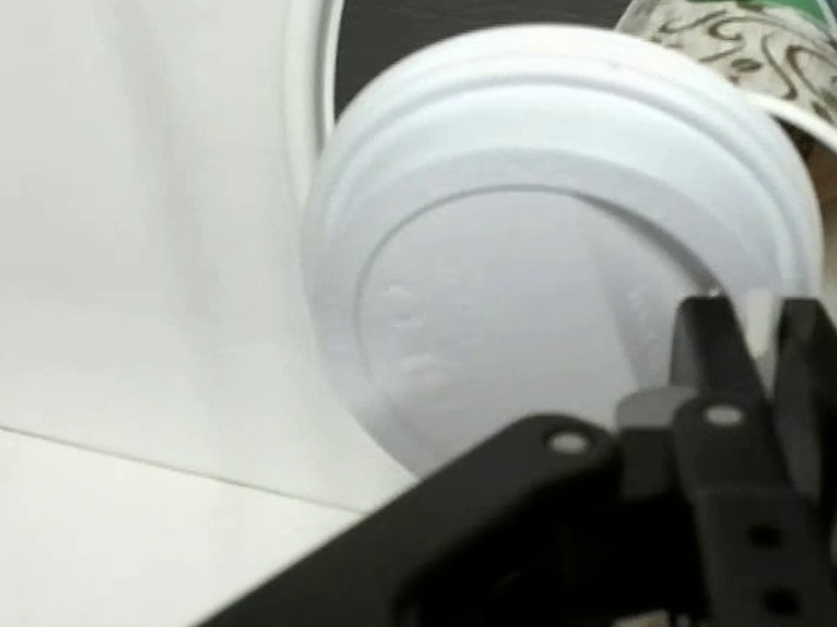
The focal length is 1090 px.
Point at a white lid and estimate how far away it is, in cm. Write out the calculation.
Pixel: (559, 186)
Opposite edges: (307, 290), (798, 157)
Apparent size = √((798 − 307)² + (290 − 157)²) = 509 px
Physical size ≈ 8.0 cm
Distance = focal length × physical size / apparent size = 1090 × 8.0 / 509 = 17.1 cm
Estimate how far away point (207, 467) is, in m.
0.54
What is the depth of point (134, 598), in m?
0.51
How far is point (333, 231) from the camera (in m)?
0.17
